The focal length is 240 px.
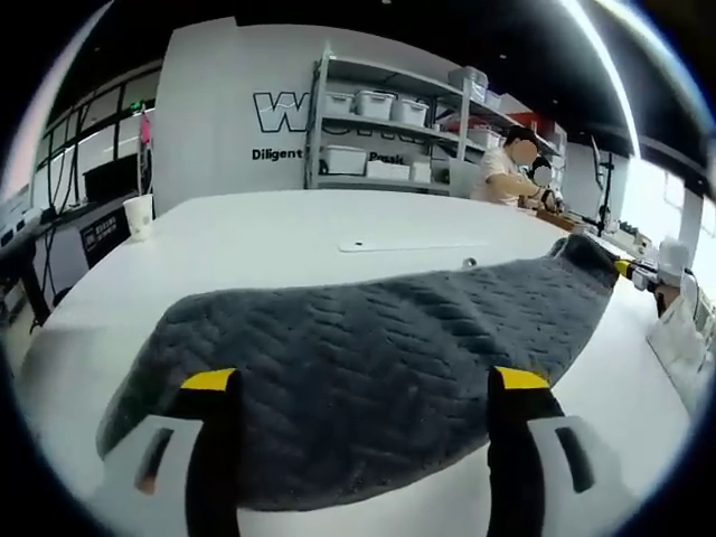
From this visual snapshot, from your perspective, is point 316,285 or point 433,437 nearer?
point 433,437

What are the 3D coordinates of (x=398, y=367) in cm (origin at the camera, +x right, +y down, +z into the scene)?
(2.3, 6.1, 13.6)

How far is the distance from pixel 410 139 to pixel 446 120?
667mm

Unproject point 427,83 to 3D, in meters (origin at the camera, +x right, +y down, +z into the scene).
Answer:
(0.672, -1.894, 1.802)

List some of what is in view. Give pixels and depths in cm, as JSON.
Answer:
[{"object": "white table", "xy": [279, 242], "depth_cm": 34.0}]

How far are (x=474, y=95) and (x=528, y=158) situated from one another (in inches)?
60.28

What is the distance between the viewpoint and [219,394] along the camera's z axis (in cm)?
7.7

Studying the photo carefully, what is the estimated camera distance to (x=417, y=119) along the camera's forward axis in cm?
188.3

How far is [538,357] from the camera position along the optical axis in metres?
0.14

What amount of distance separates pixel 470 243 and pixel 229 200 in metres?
0.68

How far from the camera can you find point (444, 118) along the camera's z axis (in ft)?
8.39

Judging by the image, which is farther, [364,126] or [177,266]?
[364,126]

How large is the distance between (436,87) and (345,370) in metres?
2.75

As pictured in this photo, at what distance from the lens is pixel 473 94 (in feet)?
6.43

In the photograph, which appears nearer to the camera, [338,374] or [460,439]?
[460,439]

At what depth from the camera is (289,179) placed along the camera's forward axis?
2.34m

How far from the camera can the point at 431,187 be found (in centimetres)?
233.3

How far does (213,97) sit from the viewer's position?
5.082 ft
